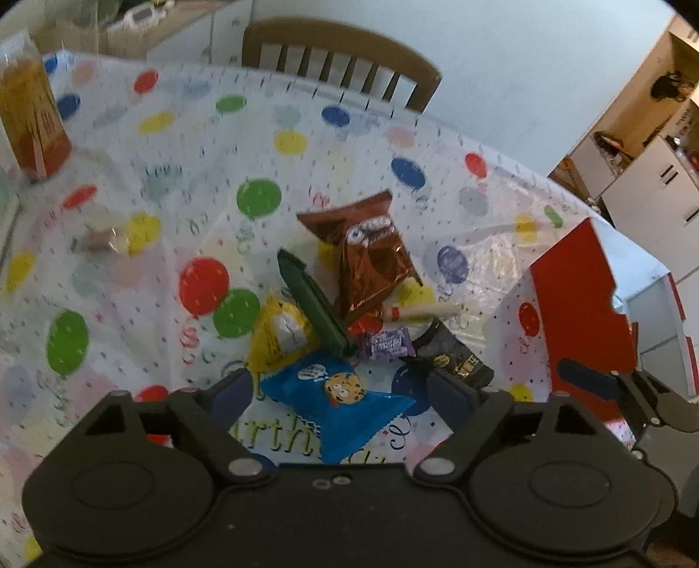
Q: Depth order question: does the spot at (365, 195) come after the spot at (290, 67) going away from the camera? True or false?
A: False.
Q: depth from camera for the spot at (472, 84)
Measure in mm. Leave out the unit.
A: 849
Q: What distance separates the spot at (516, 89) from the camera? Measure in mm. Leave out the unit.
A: 818
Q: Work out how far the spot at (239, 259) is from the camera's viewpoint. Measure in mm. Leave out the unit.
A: 250
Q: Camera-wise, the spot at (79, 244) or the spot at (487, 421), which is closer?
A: spot at (487, 421)
